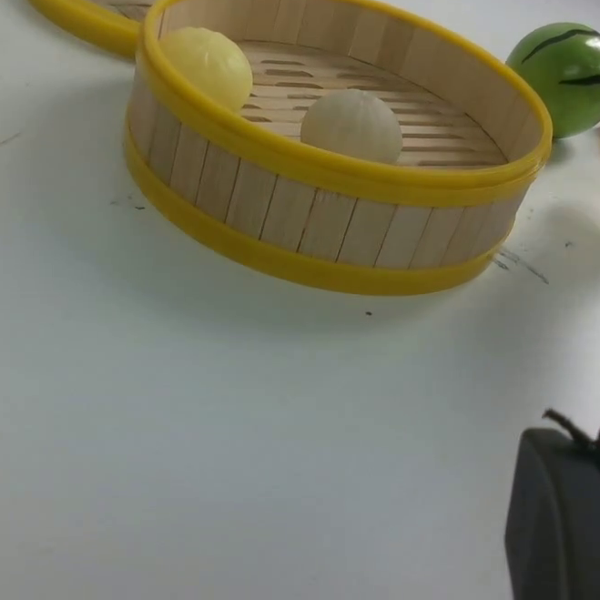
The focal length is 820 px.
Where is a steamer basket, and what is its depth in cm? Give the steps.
Pixel: (349, 225)
Edge pixels: (135, 75), (520, 203)
Size in the image = sqrt((520 - 135)**2 + (203 - 75)**2) = 406 px
Physical size ~ 19.6 cm
Distance = focal length * physical size / size in the image = 820 * 19.6 / 406 = 39.6 cm
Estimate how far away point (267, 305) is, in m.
0.369
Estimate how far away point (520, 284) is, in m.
0.432
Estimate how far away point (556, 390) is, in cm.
37.1
